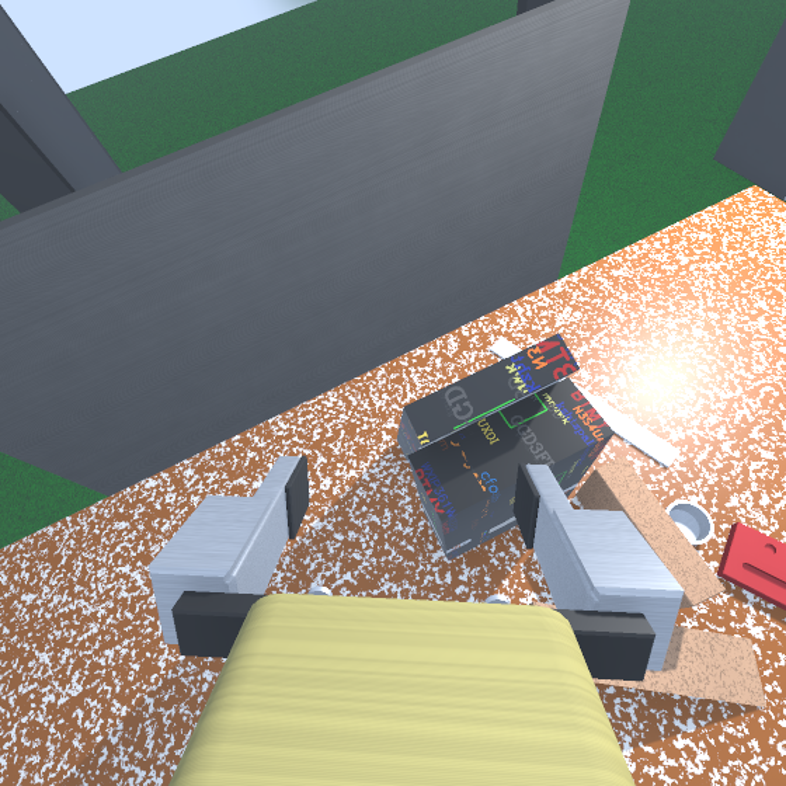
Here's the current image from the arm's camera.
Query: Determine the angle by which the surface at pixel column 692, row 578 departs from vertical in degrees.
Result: 90 degrees
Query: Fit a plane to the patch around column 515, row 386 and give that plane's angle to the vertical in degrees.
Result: 70 degrees
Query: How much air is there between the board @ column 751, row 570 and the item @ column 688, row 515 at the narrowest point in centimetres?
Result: 1.9 centimeters
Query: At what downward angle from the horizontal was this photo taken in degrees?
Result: 59 degrees
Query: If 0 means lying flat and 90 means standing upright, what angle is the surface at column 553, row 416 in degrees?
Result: 0 degrees
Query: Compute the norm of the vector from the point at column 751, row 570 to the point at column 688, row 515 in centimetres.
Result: 6.1 centimeters
